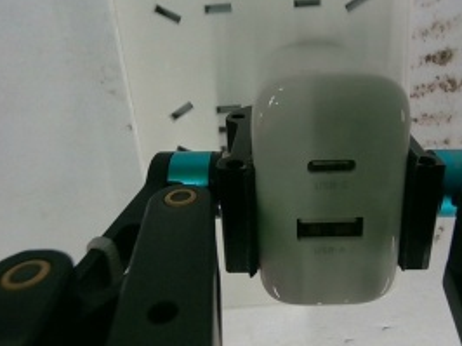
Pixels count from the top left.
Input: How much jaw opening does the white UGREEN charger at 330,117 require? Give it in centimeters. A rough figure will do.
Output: 3 cm.
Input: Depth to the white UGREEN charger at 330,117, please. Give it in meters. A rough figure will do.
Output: 0.08 m.
